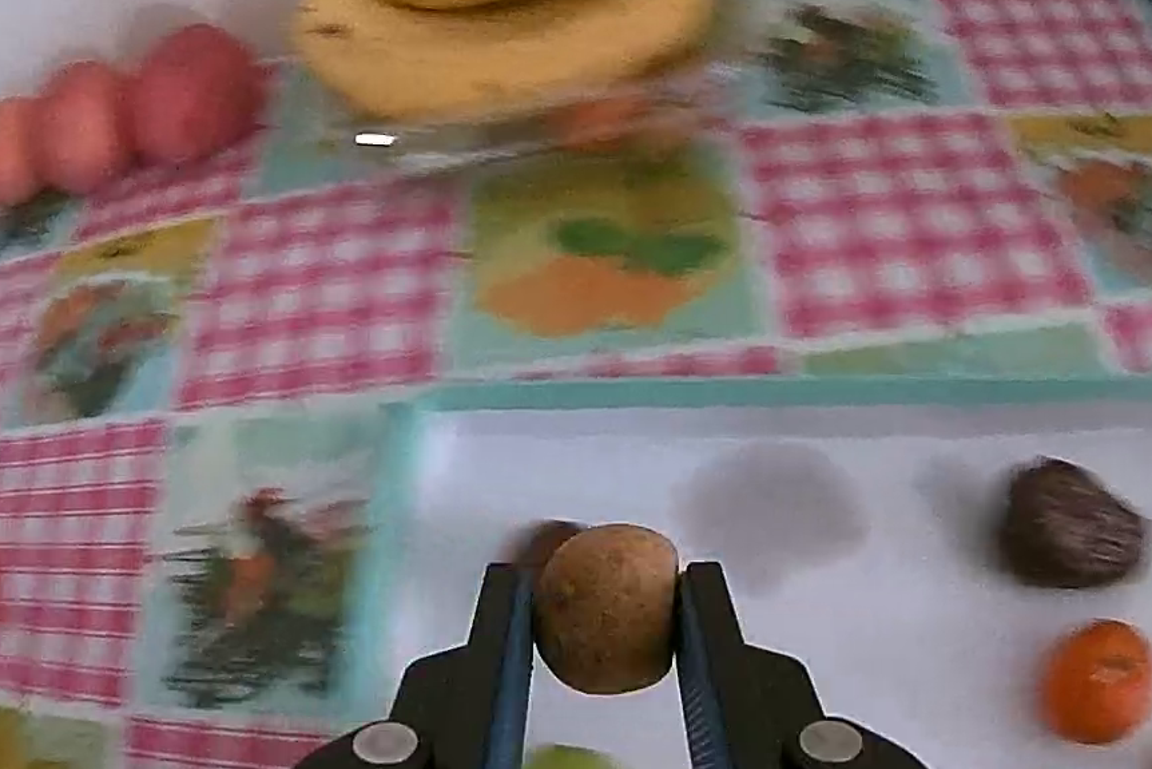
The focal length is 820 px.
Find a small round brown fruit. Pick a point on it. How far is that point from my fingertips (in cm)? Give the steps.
Where the fingertips would meet: at (599, 603), depth ≈ 12.9 cm
Small round brown fruit: at (608, 583), depth ≈ 11.3 cm
Forward = object depth - fingertip depth = 11.3 - 12.9 = -1.6 cm
Right of the fingertips ≈ 0.1 cm
Down from the fingertips ≈ -0.8 cm
Straight-line distance = sqrt(forward^2 + right^2 + down^2) = sqrt((-1.6)^2 + 0.1^2 + (-0.8)^2) = 1.8 cm
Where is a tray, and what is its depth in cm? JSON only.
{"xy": [846, 499], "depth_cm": 24.6}
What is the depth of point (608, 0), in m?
0.303
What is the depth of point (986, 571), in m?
0.226
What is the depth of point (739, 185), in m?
0.324
